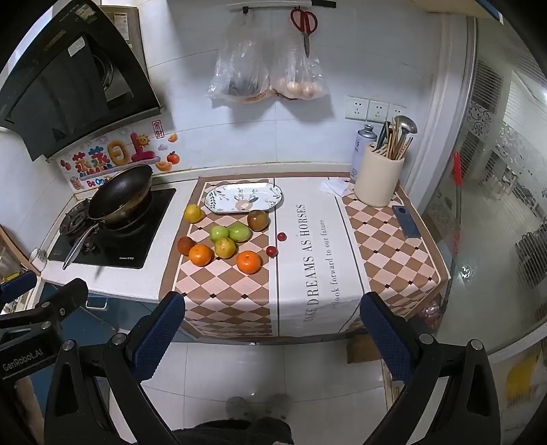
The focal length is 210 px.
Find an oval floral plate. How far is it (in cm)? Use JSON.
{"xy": [230, 198], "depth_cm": 77.1}
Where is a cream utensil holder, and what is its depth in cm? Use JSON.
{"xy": [378, 172], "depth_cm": 62.8}
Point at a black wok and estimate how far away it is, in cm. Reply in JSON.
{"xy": [118, 196], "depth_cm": 72.2}
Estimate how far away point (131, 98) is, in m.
0.499
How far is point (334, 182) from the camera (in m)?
0.812
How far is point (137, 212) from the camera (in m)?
0.644
